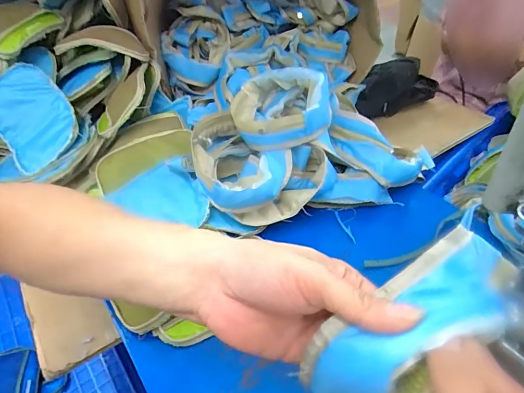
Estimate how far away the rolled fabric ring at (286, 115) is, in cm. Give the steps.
Edges: (230, 109), (331, 109)
Actual size ≈ 18.7 cm
Apparent size = 331 − 230 = 101 px
Focal length ≈ 360 px
Distance from the camera = focal length × actual size ÷ apparent size = 360 × 18.7 ÷ 101 = 66.7 cm
